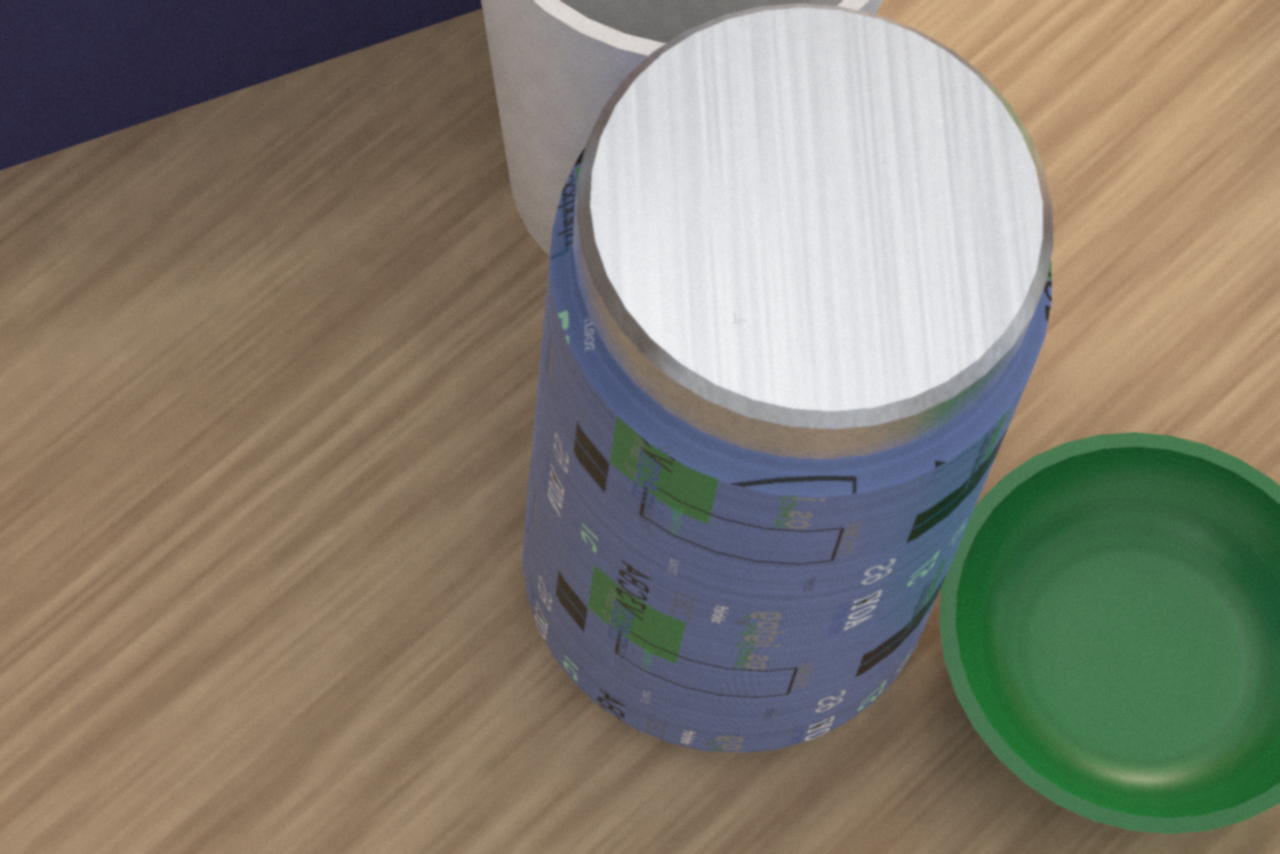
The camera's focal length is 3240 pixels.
Where along the depth axis is point (1167, 760), counting from the camera? -> 604 millimeters
If you stretched a string from the bowl at (1125, 631) straight to the jar at (776, 369), how long would it be? -> 166 millimeters
Camera-wise, the jar at (776, 369) or the bowl at (1125, 631), which is closer? -> The jar
Tell me the distance between the camera and point (510, 542). -> 617 millimeters
Please tell me the depth of point (1054, 760) as seen from the camera. -> 599 millimeters
Are the camera and point (118, 122) more than 1000 millimeters apart? Answer yes or no. -> No
